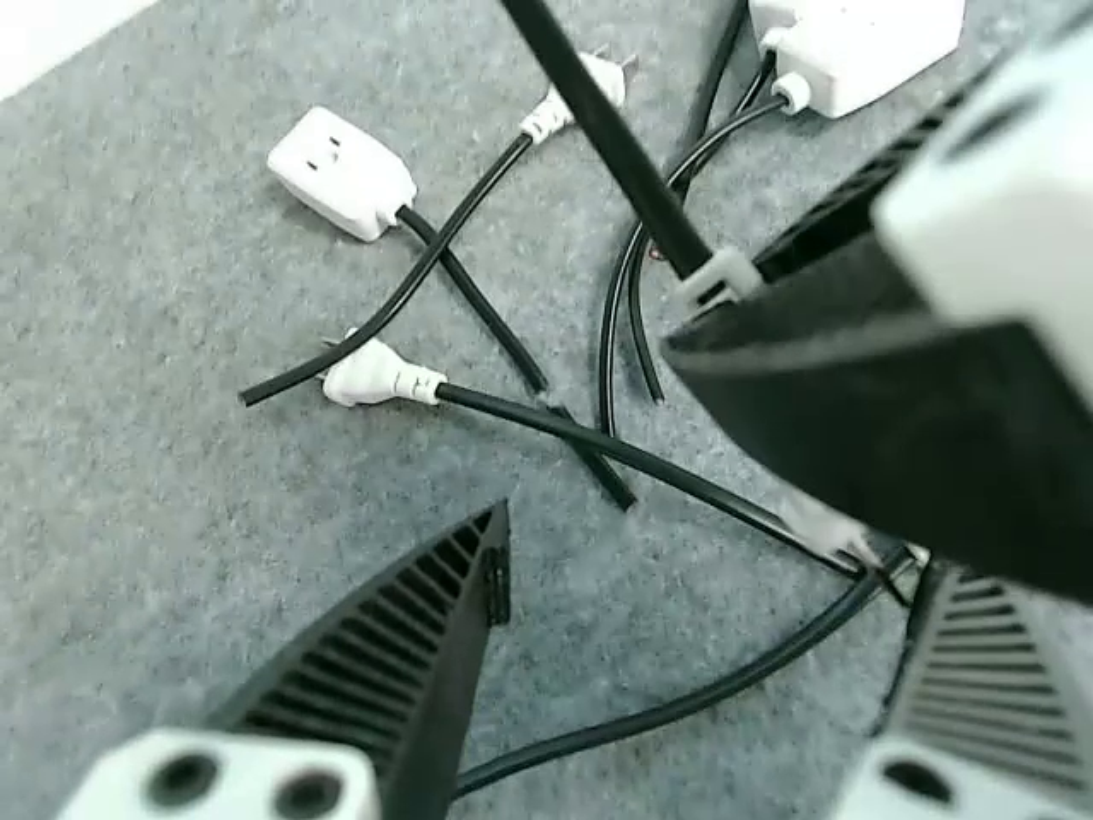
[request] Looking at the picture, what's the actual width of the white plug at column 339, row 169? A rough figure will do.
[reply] 3 cm
